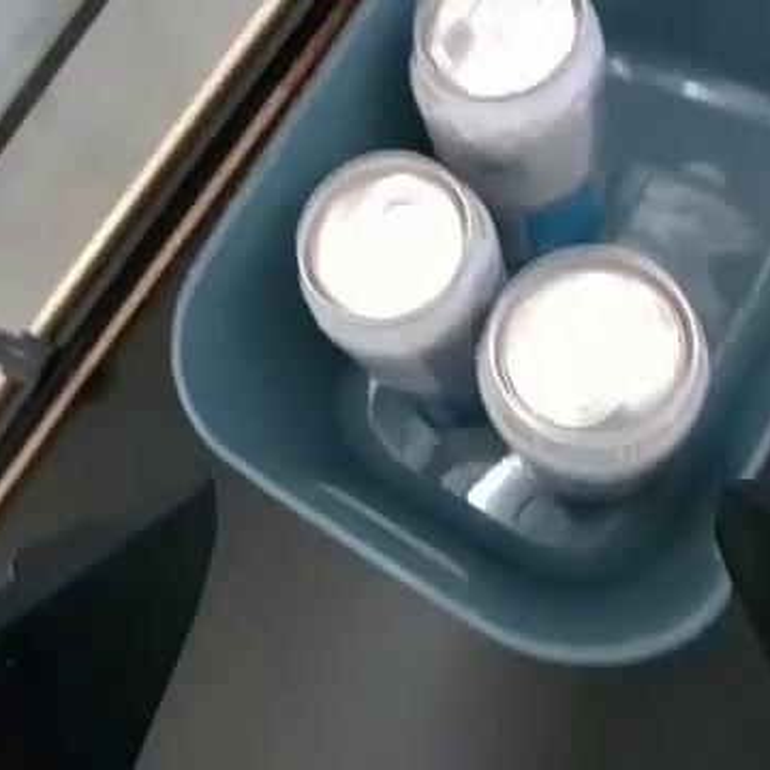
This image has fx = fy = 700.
Operator: If this photo were printed and then turned round through a half circle, which side would the silver-topped can located at (593, 362) be on, left or right?
Robot: Left.
Operator: If the silver-topped can located at (593, 362) were pushed to the left in the image, would it end up nearer the photo's centre?
Robot: Yes.
